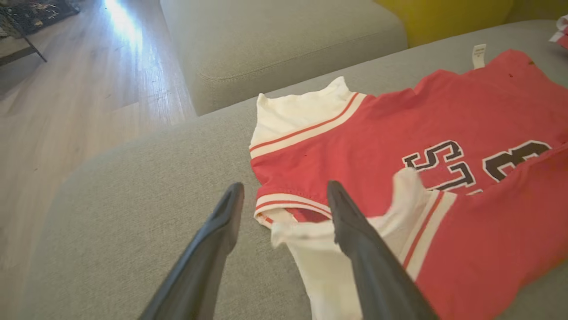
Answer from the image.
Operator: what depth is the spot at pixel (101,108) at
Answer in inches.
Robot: 38.8 inches.
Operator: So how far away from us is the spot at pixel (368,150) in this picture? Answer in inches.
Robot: 9.1 inches.
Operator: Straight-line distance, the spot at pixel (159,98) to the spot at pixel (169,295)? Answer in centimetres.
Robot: 113.9 centimetres.
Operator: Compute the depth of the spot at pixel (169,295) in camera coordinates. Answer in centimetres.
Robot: 5.5 centimetres.
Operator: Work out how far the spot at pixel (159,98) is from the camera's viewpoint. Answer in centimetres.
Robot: 99.0 centimetres.
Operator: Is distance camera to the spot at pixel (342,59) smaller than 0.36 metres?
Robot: No.
